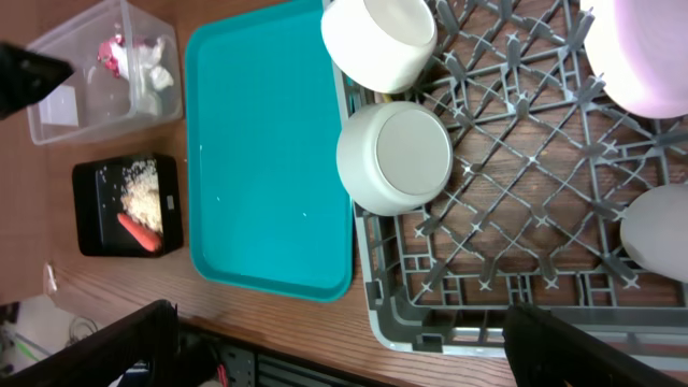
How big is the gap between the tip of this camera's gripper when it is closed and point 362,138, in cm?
23.8

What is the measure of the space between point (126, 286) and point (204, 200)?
0.30 m

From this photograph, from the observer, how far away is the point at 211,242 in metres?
0.59

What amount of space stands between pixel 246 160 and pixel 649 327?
1.652 ft

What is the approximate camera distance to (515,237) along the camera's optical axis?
37.1 cm

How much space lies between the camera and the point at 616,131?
1.064 ft

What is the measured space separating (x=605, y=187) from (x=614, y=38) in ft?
0.46

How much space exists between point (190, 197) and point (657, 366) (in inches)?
23.54

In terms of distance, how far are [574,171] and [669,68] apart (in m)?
0.11

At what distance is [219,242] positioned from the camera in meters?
0.58

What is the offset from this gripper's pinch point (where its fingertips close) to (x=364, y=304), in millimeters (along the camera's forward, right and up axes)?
(370, 32, -115)

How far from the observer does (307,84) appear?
19.11 inches

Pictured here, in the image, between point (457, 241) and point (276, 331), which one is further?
point (276, 331)

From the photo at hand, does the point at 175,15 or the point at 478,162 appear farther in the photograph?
the point at 175,15

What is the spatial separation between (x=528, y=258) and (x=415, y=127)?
0.613ft

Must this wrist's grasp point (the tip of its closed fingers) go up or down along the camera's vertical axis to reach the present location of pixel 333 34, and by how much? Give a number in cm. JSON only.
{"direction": "up", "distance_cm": 18.2}

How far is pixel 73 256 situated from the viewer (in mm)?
791

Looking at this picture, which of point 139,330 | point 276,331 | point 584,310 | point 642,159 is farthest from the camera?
point 276,331

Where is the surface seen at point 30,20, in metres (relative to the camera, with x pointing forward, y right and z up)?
(0.791, -0.708, 0.390)

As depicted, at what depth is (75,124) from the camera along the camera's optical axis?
715 mm

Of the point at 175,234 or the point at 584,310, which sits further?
the point at 175,234

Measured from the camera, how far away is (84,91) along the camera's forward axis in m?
0.73

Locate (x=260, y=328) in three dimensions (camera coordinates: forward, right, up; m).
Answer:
(0.547, -0.126, -0.215)

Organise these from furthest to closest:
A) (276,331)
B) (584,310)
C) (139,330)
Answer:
(276,331)
(584,310)
(139,330)

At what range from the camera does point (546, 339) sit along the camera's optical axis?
77 millimetres

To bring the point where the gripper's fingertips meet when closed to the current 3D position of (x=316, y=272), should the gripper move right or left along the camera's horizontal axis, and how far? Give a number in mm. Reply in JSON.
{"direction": "left", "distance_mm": 34}

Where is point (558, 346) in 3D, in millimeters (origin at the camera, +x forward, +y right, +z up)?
(73, 46, -33)
